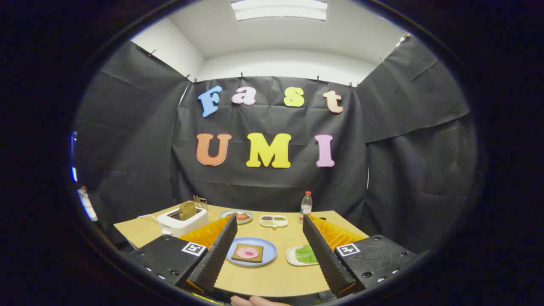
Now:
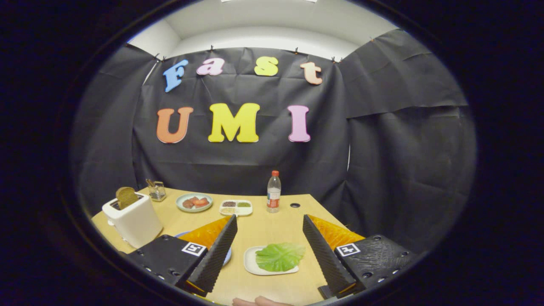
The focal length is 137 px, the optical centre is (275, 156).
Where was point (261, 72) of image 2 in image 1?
[289, 103]
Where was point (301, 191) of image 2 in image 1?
[327, 207]
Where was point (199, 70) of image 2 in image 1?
[233, 99]
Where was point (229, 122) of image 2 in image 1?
[265, 150]
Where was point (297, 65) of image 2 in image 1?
[320, 95]
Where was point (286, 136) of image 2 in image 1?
[314, 162]
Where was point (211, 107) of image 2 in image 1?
[249, 136]
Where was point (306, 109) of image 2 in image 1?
[330, 137]
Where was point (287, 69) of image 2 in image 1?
[312, 99]
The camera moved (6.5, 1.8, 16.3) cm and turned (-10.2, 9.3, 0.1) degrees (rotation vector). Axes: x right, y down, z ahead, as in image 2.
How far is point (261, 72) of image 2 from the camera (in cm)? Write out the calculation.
Match in image 1: (289, 103)
Lens distortion: too large to triangulate
Estimated depth ≈ 88.1 cm
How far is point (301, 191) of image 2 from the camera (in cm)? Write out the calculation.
Match in image 1: (327, 207)
Lens distortion: too large to triangulate
Estimated depth ≈ 103.7 cm
